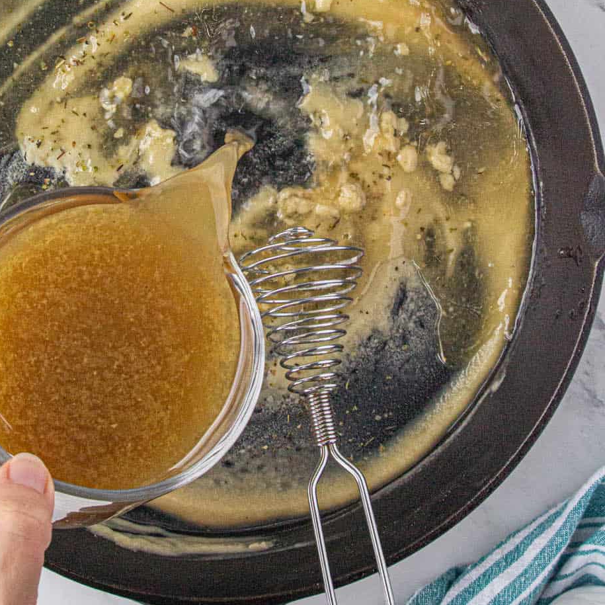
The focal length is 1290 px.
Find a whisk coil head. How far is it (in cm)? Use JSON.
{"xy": [304, 303], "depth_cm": 51.5}
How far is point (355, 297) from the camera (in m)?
0.523
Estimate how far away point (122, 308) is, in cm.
42.4
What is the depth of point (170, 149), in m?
0.524
